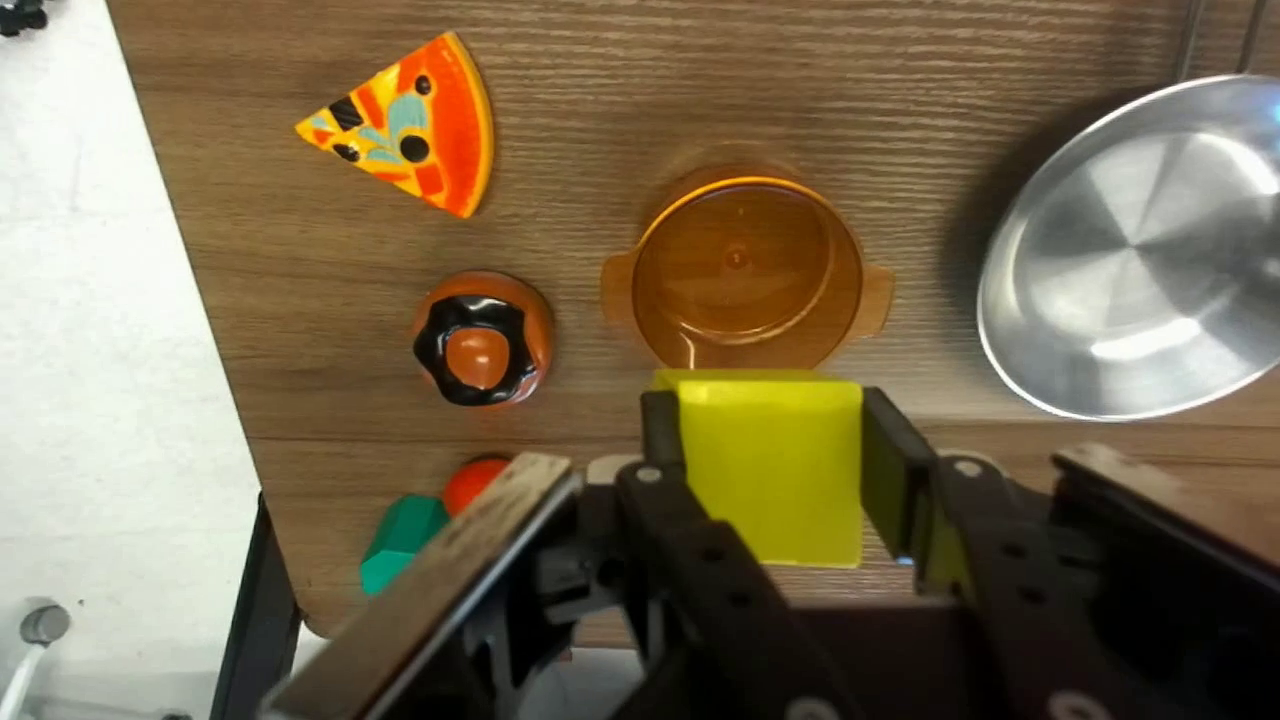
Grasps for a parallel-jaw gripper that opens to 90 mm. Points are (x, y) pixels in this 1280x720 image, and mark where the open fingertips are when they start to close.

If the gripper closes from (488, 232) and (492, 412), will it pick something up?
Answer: Yes

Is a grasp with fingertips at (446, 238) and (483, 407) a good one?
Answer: Yes

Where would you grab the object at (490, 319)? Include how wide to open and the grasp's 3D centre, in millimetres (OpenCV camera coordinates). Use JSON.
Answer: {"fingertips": [[399, 286], [574, 368]], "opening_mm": 80, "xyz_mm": [-63, -13, 309]}

